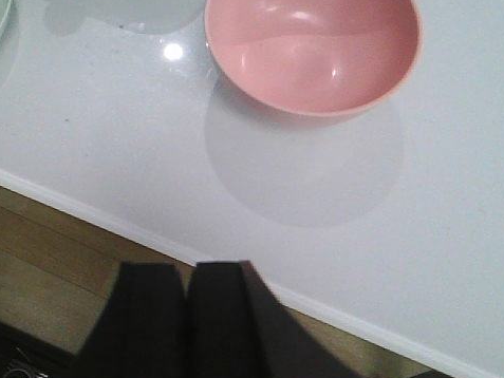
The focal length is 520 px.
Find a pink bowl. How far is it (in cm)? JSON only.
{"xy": [312, 25], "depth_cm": 38.1}
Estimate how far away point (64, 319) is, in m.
1.10
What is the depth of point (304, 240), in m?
0.33
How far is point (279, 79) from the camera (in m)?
0.38
